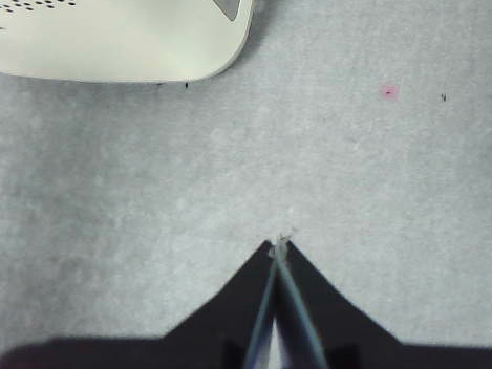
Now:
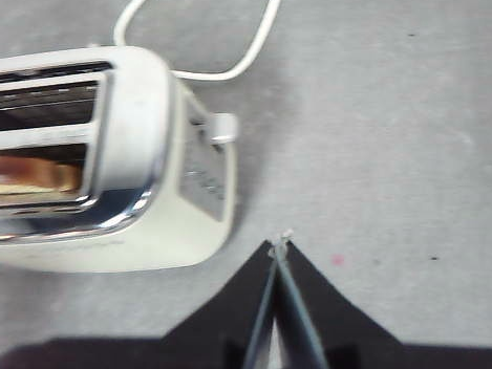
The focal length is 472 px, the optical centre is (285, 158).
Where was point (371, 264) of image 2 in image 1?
[433, 98]
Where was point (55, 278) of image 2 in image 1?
[36, 88]
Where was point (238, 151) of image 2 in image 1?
out of view
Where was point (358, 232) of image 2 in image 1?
[419, 54]
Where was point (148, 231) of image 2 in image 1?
out of view
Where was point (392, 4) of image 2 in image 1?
out of view
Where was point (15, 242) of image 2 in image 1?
out of view
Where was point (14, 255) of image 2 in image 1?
out of view
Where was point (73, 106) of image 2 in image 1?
out of view
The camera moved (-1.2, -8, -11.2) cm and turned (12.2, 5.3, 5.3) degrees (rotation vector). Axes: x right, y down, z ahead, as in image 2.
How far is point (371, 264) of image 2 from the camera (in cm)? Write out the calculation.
Match in image 1: (433, 98)
Lens distortion: small
Without the rotation = (433, 98) rotated by (-12.2, -5.3, -5.3) degrees = (384, 188)
Parallax in y = 188 - 264 = -76 px
Pixels from centre = 188 - 158 = 30 px
Depth = (focal length * move down - pixels from centre * move ahead) / parallax = (472 * (-8) - 30 * (-11.2)) / (-76) = (-3776 - (-336)) / (-76) = -3440 / (-76) = 45.3 cm
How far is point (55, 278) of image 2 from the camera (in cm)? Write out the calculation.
Match in image 1: (36, 88)
Lens distortion: small
Without the rotation = (36, 88) rotated by (-12.2, -5.3, -5.3) degrees = (-23, 215)
Parallax in x = -23 - 55 = -78 px
Pixels from centre = -23 - 285 = -308 px
Depth = (focal length * move right - pixels from centre * move ahead) / parallax = (472 * (-1.2) - (-308) * (-11.2)) / (-78) = (-566.4 - 3449.6) / (-78) = -4016 / (-78) = 51.5 cm
